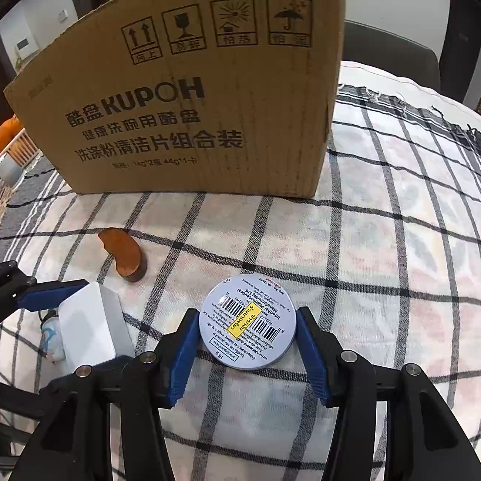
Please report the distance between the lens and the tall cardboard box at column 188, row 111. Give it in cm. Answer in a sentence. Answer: From the lens, the tall cardboard box at column 188, row 111 is about 10.0 centimetres away.
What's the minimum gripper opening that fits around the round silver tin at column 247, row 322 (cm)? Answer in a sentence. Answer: The real-world width of the round silver tin at column 247, row 322 is close to 4.8 centimetres.
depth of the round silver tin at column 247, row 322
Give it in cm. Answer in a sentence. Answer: Looking through the camera, the round silver tin at column 247, row 322 is about 10.7 centimetres away.
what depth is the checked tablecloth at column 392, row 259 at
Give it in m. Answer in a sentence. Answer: The distance from the camera to the checked tablecloth at column 392, row 259 is 0.134 metres.
